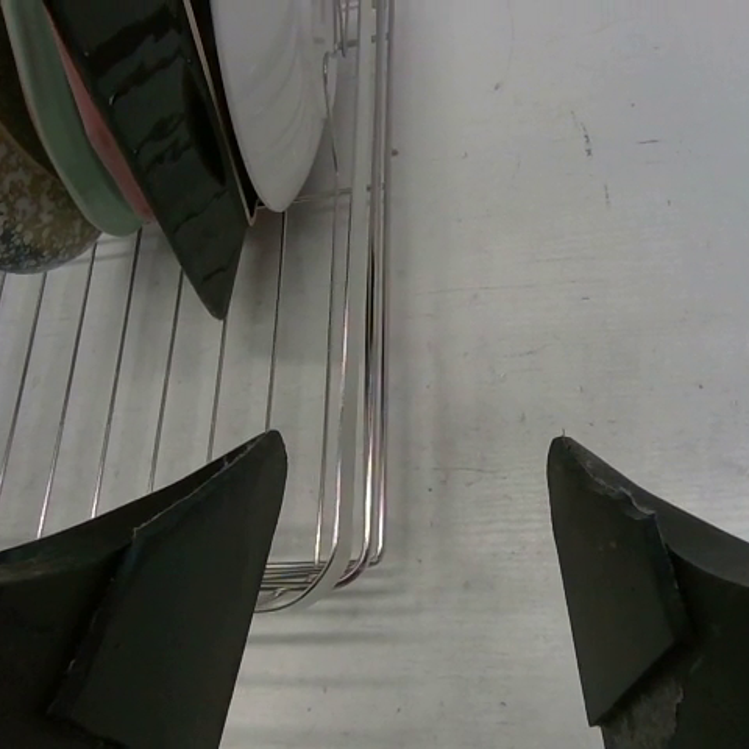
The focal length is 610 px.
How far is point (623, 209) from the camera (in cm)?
31.8
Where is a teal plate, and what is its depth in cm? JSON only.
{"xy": [53, 110], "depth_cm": 22.4}
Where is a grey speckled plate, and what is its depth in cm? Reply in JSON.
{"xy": [11, 217], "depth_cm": 24.1}
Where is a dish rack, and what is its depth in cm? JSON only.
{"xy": [94, 383], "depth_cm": 35.2}
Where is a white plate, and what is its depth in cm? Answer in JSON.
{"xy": [275, 46], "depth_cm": 22.6}
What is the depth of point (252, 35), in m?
0.211
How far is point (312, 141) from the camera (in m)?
0.286
